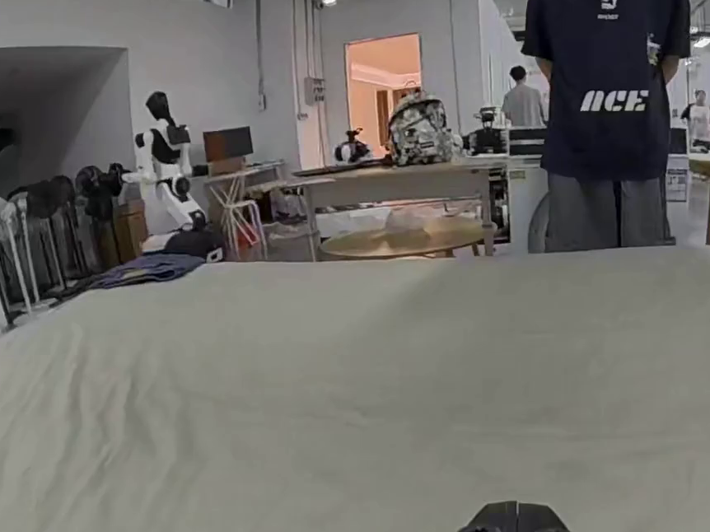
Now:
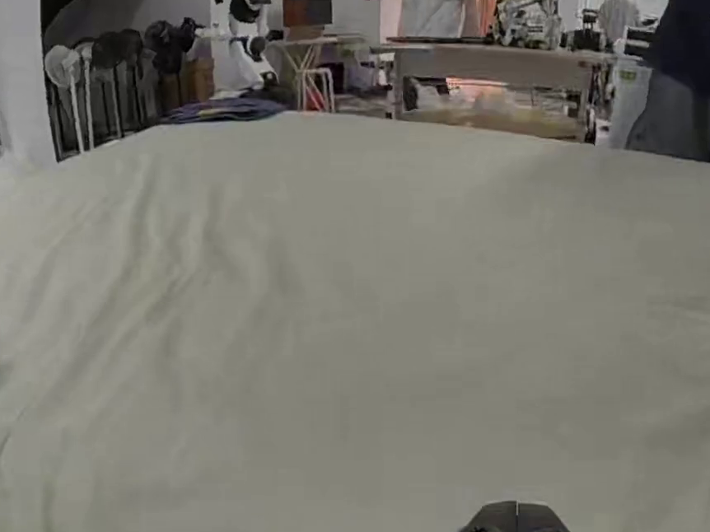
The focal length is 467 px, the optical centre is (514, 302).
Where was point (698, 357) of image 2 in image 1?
[532, 468]
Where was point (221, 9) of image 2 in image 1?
[144, 152]
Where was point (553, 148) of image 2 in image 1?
[452, 265]
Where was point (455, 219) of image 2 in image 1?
[334, 368]
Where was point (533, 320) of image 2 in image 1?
[386, 459]
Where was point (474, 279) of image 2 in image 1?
[341, 427]
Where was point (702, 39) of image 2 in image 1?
[578, 128]
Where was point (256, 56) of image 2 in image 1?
[182, 196]
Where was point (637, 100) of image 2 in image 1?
[531, 197]
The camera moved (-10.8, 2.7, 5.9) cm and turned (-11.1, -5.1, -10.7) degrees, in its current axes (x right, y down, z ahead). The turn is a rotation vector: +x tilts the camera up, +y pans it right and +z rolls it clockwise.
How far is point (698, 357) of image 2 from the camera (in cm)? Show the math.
Same point in image 1: (532, 468)
Lens distortion: too large to triangulate
Depth ≈ 33.2 cm
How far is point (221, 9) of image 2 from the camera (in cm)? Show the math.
Same point in image 1: (144, 152)
Lens distortion: too large to triangulate
Depth ≈ 270.1 cm
